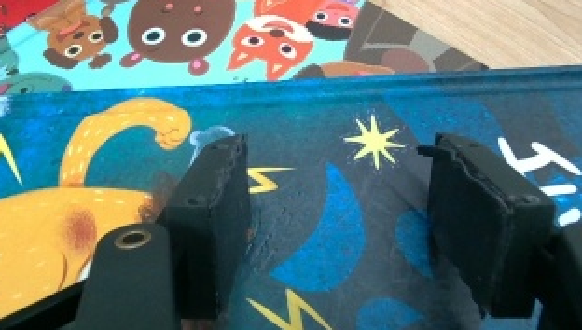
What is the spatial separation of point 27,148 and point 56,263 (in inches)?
1.58

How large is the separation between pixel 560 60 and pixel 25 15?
0.235m

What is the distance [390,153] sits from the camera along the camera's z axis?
0.117m

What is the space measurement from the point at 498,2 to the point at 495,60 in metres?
0.039

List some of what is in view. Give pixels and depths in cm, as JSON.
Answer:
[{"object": "blue cover", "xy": [332, 226], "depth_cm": 10.8}]

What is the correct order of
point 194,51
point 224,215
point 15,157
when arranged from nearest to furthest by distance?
point 224,215 → point 15,157 → point 194,51

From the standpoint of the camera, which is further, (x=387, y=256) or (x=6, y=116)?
(x=6, y=116)

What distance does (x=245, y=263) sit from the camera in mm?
104

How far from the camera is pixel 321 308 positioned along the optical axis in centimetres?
9.8

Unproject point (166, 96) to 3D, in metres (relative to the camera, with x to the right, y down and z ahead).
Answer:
(-0.040, -0.022, 0.131)

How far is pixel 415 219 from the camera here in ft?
0.353

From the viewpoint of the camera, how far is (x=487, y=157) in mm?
80

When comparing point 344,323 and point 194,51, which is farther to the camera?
point 194,51

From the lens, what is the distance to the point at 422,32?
0.151m

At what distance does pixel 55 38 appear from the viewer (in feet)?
0.516

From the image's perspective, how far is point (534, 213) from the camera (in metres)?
0.064

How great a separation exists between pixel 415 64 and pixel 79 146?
0.115 metres

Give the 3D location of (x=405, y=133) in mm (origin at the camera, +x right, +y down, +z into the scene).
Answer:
(35, -10, 120)
